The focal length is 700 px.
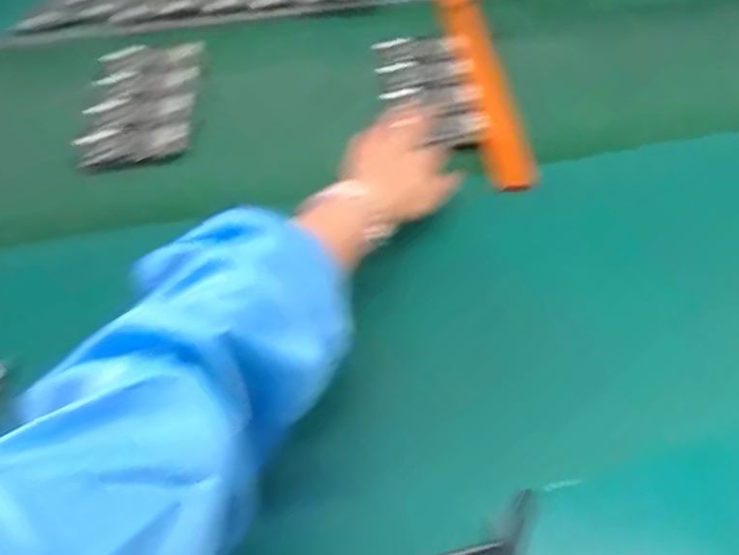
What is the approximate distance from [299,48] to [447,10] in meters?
0.199

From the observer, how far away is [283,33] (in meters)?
0.936

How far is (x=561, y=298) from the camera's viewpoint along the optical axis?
2.055 feet

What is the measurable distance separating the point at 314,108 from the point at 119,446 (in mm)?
544

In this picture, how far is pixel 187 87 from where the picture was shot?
84.6 cm

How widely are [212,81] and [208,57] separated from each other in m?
0.057

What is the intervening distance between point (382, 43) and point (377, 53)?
2.6 cm

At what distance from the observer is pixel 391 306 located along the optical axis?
24.41 inches

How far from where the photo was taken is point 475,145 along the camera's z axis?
2.384 feet

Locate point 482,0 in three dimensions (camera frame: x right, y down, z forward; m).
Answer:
(0.150, -0.369, 0.884)

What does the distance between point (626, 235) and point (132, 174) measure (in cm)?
50.3

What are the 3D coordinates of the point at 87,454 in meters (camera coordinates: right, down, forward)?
(-0.114, 0.071, 0.329)

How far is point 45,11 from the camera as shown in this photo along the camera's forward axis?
0.942 m

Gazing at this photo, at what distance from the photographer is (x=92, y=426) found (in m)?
0.339

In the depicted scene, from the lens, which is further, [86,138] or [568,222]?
[86,138]

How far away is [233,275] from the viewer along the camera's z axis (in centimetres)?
44.2

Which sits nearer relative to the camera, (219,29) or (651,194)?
(651,194)

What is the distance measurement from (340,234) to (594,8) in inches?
21.48

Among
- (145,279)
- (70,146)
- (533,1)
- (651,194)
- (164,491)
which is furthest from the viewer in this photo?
(533,1)

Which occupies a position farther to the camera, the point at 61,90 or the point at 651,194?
the point at 61,90

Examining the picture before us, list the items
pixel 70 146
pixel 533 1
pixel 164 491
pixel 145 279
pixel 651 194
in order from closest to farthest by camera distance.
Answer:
pixel 164 491, pixel 145 279, pixel 651 194, pixel 70 146, pixel 533 1

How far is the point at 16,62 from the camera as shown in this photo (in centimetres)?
92.2

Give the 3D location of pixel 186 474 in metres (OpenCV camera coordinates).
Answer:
(-0.076, 0.083, 0.337)
